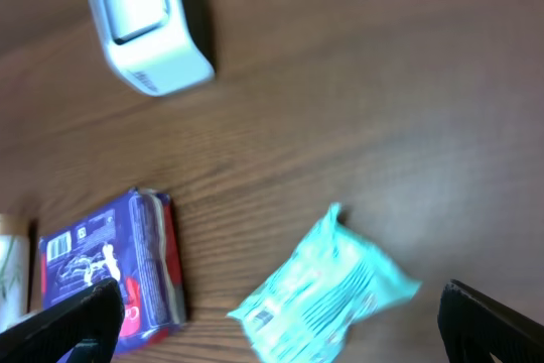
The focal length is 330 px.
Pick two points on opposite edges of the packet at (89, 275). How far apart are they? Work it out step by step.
True span ≈ 12.6 cm
Edge pixels: (41, 283), (178, 263)
Span in the image = sqrt((178 - 41)^2 + (283 - 263)^2) = 138 px
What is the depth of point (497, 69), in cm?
24.0
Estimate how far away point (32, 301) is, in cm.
37.5
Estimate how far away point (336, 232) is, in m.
0.251
